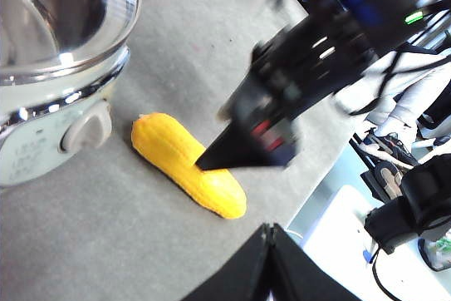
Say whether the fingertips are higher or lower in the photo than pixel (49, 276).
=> higher
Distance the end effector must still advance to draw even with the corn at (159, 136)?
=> 218 mm
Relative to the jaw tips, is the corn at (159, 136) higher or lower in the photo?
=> higher
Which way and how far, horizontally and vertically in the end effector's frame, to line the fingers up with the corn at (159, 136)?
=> 102 mm to the left and 30 mm down
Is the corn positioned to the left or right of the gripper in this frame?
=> left
